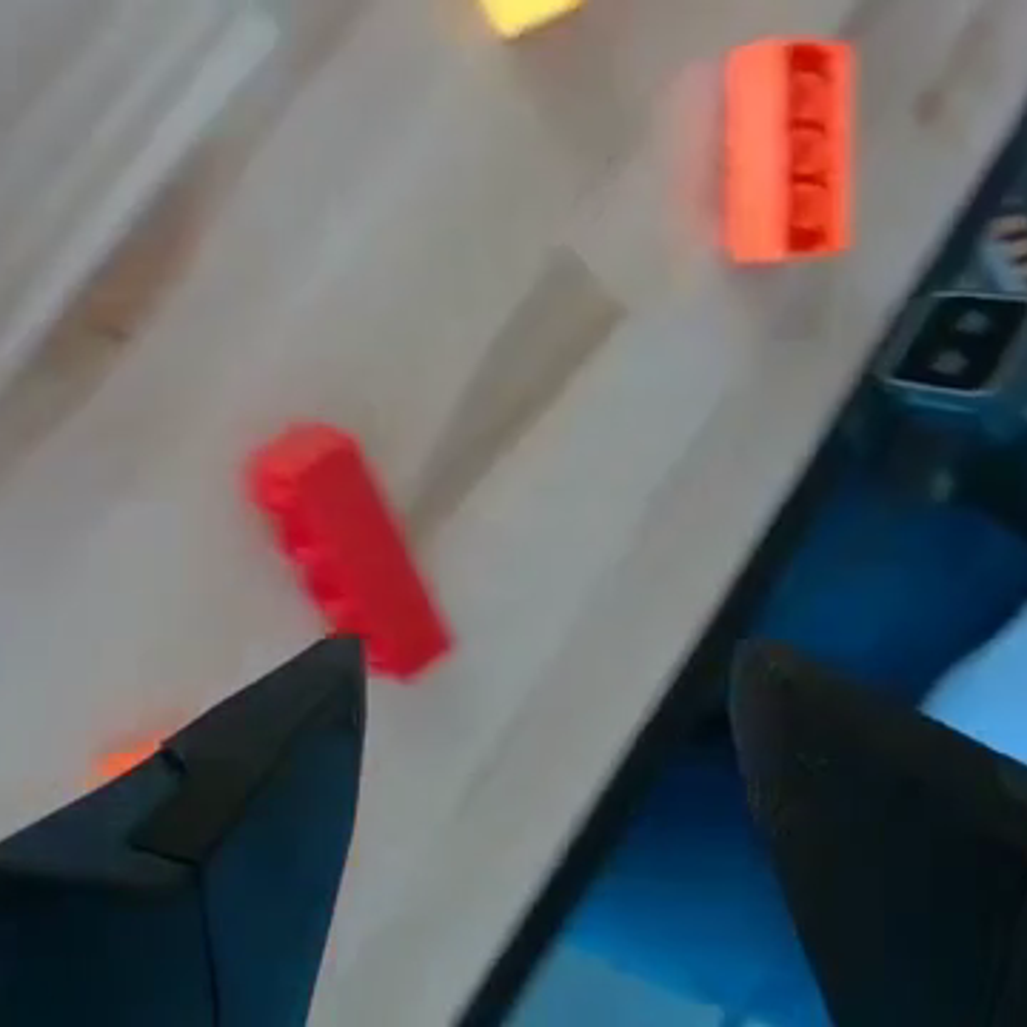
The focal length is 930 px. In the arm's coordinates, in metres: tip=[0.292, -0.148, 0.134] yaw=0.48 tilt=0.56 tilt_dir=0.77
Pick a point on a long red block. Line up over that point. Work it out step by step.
Long red block: pixel (318, 497)
Going straight down, the gripper lands at: (216, 501)
Offset right in the picture ~ 0.018 m
Offset up in the picture ~ 0.003 m
Picture right, in the arm's axes = (cos(yaw), sin(yaw)) = (cos(0.48), sin(0.48)) = (0.887, 0.462)
Picture up, in the arm's axes = (-sin(yaw), cos(yaw)) = (-0.462, 0.887)
Move = offset right * picture right + offset up * picture up = 0.018 * (0.887, 0.462) + 0.003 * (-0.462, 0.887) = (0.015, 0.011) m
Goal = tip + move = (0.292, -0.148) + (0.015, 0.011) = (0.307, -0.137) m
Distance to move = sqrt(0.015**2 + 0.011**2) = 0.019 m
Lined up already (within 0.02 m)? 0.019 < 0.02, so yes
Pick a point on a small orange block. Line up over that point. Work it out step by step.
Small orange block: pixel (788, 104)
Going straight down, the gripper lands at: (216, 501)
Offset right in the picture ~ 0.174 m
Offset up in the picture ~ 0.110 m
Picture right, in the arm's axes = (cos(yaw), sin(yaw)) = (cos(0.48), sin(0.48)) = (0.887, 0.462)
Picture up, in the arm's axes = (-sin(yaw), cos(yaw)) = (-0.462, 0.887)
Move = offset right * picture right + offset up * picture up = 0.174 * (0.887, 0.462) + 0.110 * (-0.462, 0.887) = (0.104, 0.178) m
Goal = tip + move = (0.292, -0.148) + (0.104, 0.178) = (0.396, 0.030) m
Distance to move = sqrt(0.104**2 + 0.178**2) = 0.206 m
Lined up already (within 0.02 m)? 0.206 >= 0.02, so no
